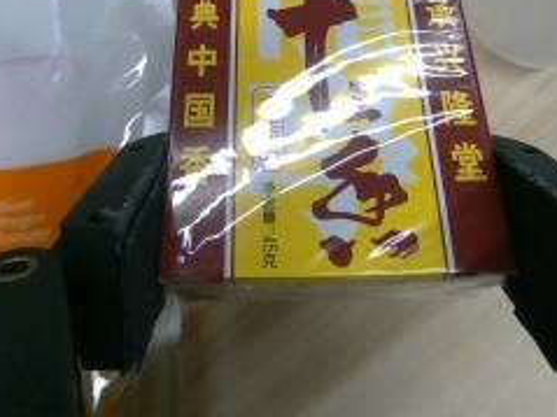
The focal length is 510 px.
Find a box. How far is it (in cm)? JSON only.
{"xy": [334, 192], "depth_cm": 8.1}
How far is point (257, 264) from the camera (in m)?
0.077
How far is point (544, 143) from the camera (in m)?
0.169
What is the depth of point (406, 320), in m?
0.143
